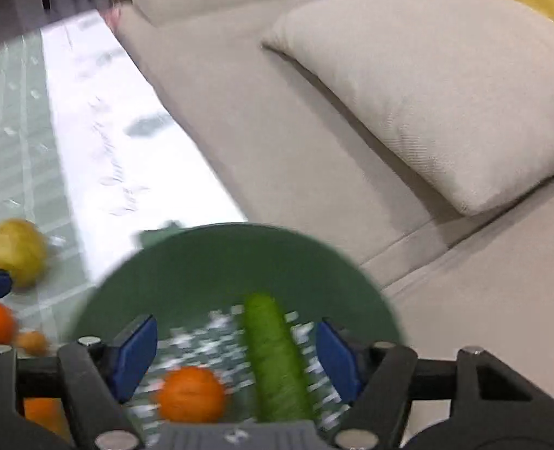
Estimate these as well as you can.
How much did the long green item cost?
The photo can't show what it cost, so I can't tell.
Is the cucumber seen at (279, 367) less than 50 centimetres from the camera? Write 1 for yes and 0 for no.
1
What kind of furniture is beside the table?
It looks like a beige upholstered sofa.
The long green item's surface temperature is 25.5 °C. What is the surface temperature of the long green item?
25.5 °C
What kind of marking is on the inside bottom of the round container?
It has a broken pattern of pale patches on a dark green background.
